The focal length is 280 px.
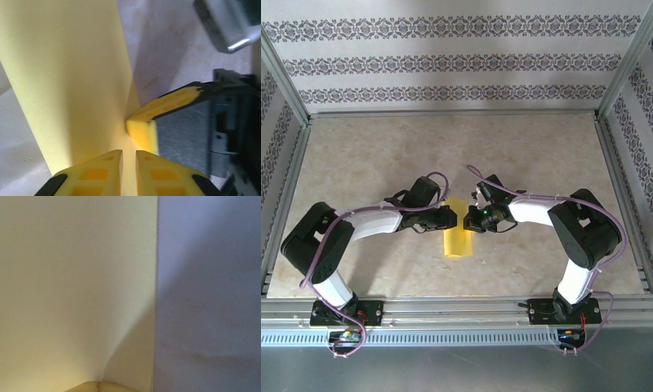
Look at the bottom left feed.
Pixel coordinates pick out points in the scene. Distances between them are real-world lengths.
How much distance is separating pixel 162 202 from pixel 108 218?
1.5 centimetres

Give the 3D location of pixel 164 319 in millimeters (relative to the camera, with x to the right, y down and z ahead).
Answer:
(8, 6, 71)

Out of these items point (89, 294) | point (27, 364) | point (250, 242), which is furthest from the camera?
point (27, 364)

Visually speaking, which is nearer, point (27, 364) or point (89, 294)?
point (89, 294)

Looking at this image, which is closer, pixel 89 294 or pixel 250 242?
pixel 250 242

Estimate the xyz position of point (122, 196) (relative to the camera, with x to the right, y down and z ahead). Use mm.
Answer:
(-2, -23, 66)

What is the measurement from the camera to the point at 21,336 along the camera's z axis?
0.10m

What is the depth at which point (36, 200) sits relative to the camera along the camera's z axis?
0.08 metres

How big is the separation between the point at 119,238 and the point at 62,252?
0.064 ft

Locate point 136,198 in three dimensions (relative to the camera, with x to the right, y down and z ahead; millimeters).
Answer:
(1, -22, 64)

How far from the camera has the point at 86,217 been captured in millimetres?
72

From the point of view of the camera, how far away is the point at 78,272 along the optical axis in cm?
7.9

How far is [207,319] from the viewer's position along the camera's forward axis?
6.5 centimetres

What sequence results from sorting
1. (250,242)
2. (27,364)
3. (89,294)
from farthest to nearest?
(27,364) → (89,294) → (250,242)

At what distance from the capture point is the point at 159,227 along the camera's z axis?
64 millimetres

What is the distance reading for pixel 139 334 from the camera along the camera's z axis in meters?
0.08

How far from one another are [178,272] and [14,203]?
55 mm

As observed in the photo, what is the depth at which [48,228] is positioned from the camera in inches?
3.10

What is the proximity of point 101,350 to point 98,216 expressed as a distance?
41 millimetres

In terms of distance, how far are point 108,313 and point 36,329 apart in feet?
0.11

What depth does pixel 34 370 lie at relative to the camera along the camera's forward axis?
4.14 inches

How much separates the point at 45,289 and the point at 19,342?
3.1 centimetres
